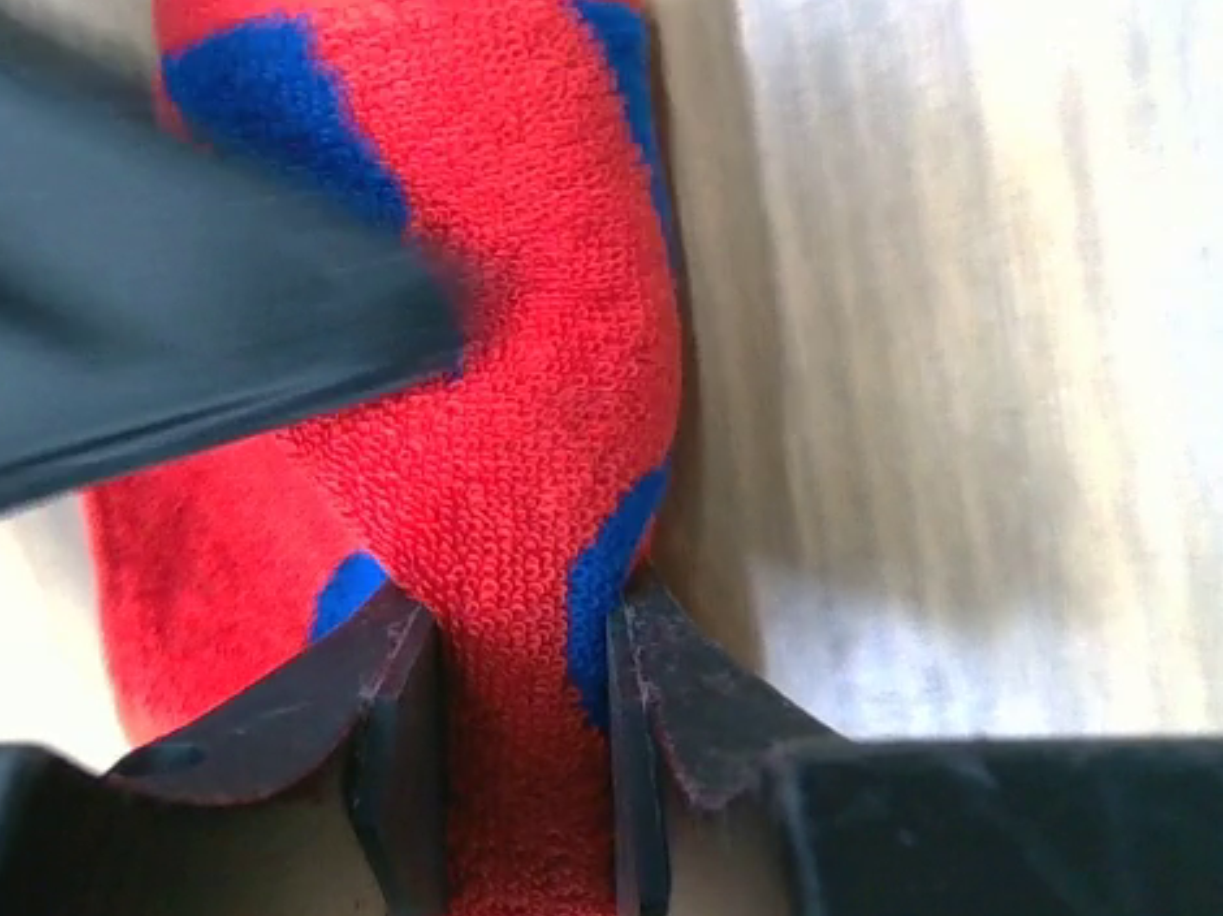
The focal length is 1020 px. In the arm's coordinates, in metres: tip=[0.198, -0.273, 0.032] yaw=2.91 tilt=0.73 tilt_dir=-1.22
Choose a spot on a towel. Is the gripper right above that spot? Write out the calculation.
Towel: pixel (443, 68)
Spot straight below the gripper: (589, 517)
Gap right in the picture ≈ 0.000 m
Gap up in the picture ≈ 0.067 m
Picture right, in the arm's axes = (cos(yaw), sin(yaw)) = (cos(2.91), sin(2.91)) = (-0.973, 0.230)
Picture up, in the arm's axes = (-sin(yaw), cos(yaw)) = (-0.230, -0.973)
Move = gap right × picture right + gap up × picture up = 0.000 × (-0.973, 0.230) + 0.067 × (-0.230, -0.973) = (-0.015, -0.065) m
New position = tip + move = (0.198, -0.273) + (-0.015, -0.065) = (0.183, -0.338) m
Length of the move = √((-0.015)² + (-0.065)²) = 0.067 m
Lined up (within 0.02 m)? 0.067 ≥ 0.02, so no
